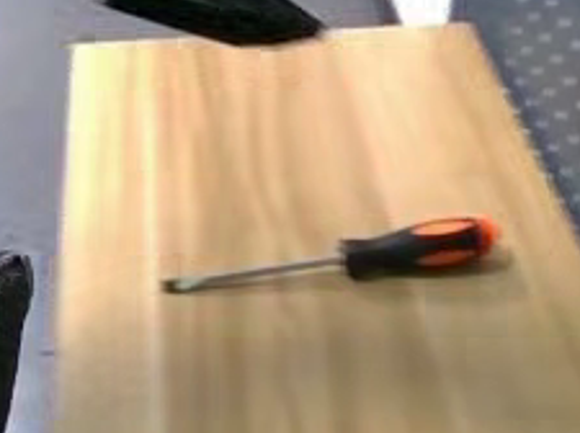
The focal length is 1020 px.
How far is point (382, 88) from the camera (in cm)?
68.9
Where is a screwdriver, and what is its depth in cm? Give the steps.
Position in the image: (442, 240)
Opposite edges: (166, 290), (497, 235)
Apparent span = sqrt((497 - 166)^2 + (290 - 235)^2) = 336 px
Real span: about 18.2 cm
Distance from the camera = focal length * real span / apparent span = 1020 * 18.2 / 336 = 55.2 cm
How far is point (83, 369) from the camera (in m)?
0.502
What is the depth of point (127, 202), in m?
0.597
